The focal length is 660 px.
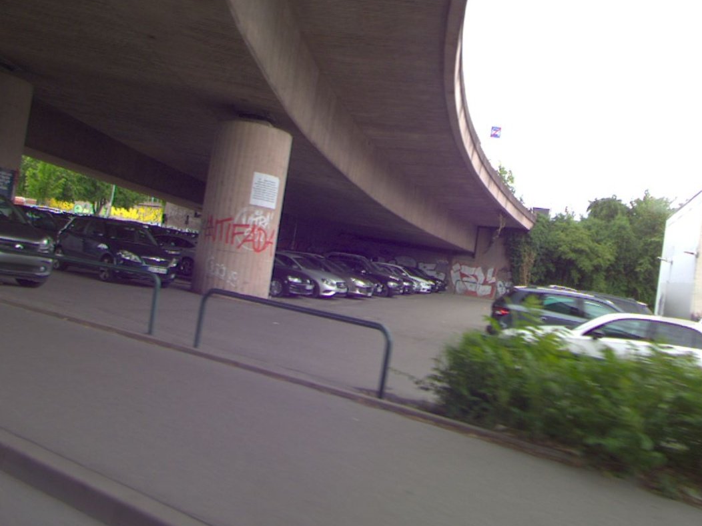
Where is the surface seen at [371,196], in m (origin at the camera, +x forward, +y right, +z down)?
(28.63, 0.94, -2.79)

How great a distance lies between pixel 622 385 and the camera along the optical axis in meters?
4.64

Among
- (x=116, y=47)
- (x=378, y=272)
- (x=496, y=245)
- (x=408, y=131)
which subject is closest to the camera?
(x=116, y=47)

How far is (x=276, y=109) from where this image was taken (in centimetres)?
1685

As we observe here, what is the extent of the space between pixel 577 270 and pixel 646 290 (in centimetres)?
569

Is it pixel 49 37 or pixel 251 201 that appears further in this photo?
pixel 251 201

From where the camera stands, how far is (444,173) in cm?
3148

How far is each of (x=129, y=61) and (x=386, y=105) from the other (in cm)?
908

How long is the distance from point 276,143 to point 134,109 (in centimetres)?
608

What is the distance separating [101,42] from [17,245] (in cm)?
524

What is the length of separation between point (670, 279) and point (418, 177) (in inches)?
582

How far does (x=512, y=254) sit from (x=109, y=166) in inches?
1091

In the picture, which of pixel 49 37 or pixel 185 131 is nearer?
pixel 49 37

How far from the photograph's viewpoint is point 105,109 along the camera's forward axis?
21.8 m

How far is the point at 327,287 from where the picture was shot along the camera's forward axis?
78.5ft

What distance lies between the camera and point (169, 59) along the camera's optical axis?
14657 mm

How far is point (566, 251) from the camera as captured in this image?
1876 inches

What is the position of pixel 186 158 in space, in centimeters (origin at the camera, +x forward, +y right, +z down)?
(2856, -684, -427)

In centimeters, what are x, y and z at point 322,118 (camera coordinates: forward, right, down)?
(2074, -85, -437)

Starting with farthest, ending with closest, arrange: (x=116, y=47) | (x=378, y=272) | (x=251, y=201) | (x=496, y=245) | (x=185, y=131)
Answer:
(x=496, y=245) > (x=378, y=272) > (x=185, y=131) > (x=251, y=201) > (x=116, y=47)

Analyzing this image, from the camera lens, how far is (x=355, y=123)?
2482cm

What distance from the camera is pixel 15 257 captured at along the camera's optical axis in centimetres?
1144

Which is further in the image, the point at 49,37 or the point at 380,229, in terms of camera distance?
the point at 380,229
